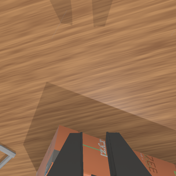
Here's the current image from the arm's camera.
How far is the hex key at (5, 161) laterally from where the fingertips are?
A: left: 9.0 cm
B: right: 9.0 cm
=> A
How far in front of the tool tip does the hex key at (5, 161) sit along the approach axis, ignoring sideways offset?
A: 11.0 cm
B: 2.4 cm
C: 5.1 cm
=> C
